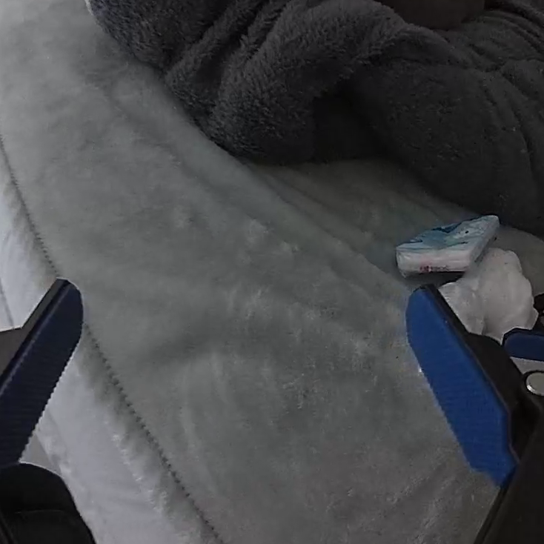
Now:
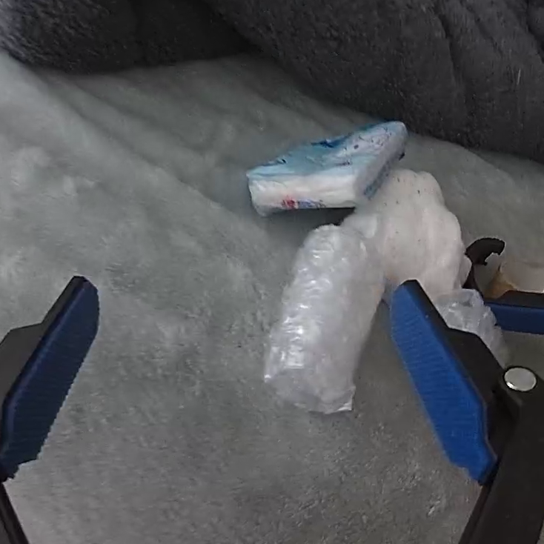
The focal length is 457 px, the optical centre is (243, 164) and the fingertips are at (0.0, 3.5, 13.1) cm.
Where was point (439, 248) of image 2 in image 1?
[517, 301]
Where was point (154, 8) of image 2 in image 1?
[327, 121]
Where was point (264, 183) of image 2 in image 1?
[409, 254]
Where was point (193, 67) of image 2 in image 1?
[344, 164]
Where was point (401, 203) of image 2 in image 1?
[494, 270]
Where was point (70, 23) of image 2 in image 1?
[281, 131]
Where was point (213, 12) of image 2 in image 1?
[367, 127]
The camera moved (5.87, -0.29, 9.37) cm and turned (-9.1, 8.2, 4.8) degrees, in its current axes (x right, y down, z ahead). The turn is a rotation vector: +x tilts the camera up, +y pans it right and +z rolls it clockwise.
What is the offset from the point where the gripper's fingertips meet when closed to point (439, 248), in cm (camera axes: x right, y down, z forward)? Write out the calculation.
In image 1: (517, 301)
Lens distortion: too large to triangulate
Depth by eye ≈ 17.5 cm
Right of the camera ≈ 8.1 cm
Down from the camera ≈ 3.5 cm
From the fingertips = (right, down, depth) − fingertips = (8.1, 3.5, 17.5) − (0.0, 3.5, 13.1) = (8.1, 0.0, 4.4) cm
Is that point where the fingertips would close? no
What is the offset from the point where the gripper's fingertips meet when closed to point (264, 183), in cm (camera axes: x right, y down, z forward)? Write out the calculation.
In image 1: (409, 254)
Lens distortion: too large to triangulate
Depth by eye ≈ 19.3 cm
Right of the camera = (x − centre x) × depth / focal length = (264 − 243) × 19.3 / 457 = 0.9 cm
Down from the camera = (y − centre y) × depth / focal length = (183 − 164) × 19.3 / 457 = 0.8 cm
From the fingertips = (right, down, depth) − fingertips = (0.9, 0.8, 19.3) − (0.0, 3.5, 13.1) = (0.9, -2.7, 6.2) cm
Is that point where the fingertips would close? no
